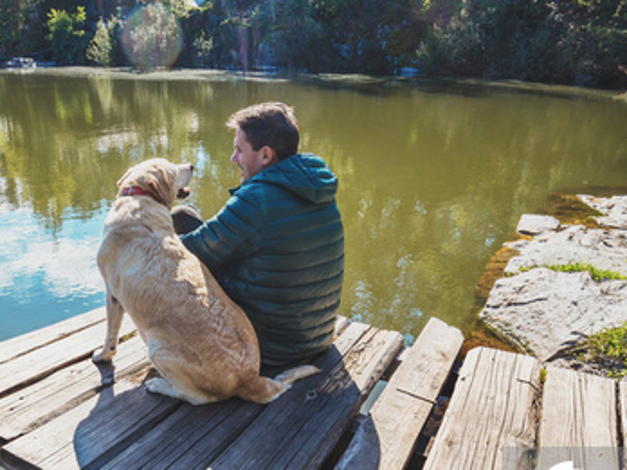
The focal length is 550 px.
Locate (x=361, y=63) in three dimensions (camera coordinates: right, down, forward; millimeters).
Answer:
(3381, -13506, 44461)

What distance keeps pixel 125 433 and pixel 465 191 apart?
33.1 feet

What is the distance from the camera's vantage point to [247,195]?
293 cm

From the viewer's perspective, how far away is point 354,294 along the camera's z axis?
7.18m

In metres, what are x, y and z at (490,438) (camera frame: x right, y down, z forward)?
(0.86, 1.02, 2.96)

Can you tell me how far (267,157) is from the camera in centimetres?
319

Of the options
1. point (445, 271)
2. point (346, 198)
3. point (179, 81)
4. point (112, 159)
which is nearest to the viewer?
point (445, 271)

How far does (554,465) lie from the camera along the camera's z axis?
9.15 ft

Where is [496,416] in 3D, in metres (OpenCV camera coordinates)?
(0.94, 0.97, 3.14)

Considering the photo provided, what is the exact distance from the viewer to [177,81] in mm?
34497

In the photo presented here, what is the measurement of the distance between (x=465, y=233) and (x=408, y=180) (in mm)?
3024

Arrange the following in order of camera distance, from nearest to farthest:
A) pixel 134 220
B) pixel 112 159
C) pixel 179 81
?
pixel 134 220 → pixel 112 159 → pixel 179 81

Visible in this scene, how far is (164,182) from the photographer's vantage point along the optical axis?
332cm

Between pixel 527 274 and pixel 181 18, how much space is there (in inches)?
2015

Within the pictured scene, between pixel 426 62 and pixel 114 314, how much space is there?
3929 centimetres

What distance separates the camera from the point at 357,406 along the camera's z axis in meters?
3.23

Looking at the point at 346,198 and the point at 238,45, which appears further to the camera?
the point at 238,45

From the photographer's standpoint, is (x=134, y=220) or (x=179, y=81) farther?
(x=179, y=81)

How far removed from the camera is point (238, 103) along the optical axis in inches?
939

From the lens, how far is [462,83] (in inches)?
1340

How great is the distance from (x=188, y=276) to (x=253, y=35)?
4802 centimetres

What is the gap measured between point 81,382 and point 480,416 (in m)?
2.31

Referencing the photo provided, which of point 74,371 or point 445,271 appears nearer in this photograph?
point 74,371
